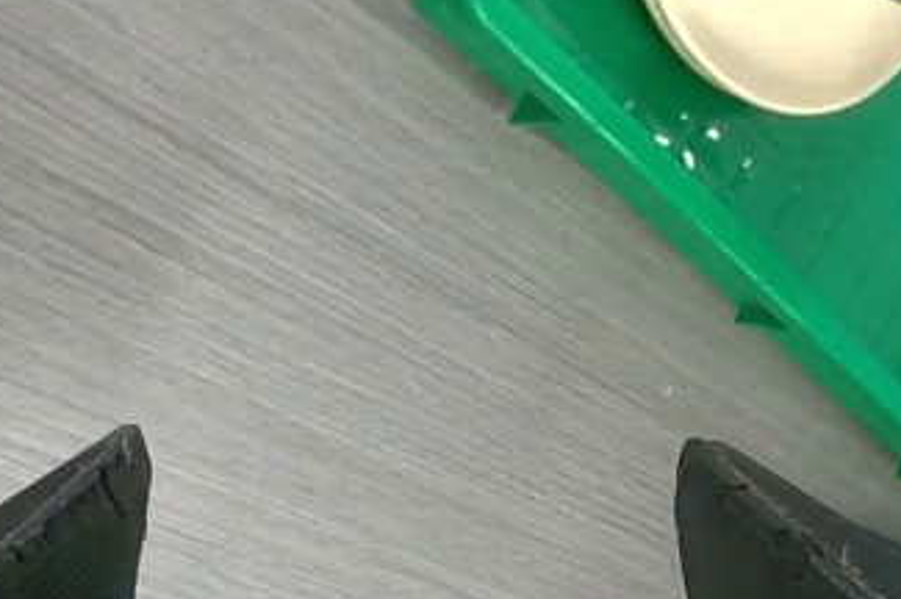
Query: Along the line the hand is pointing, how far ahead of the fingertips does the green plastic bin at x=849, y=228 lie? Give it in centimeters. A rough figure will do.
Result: 23 centimeters along the approach axis.
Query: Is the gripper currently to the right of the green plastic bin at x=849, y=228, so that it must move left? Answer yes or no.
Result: No.
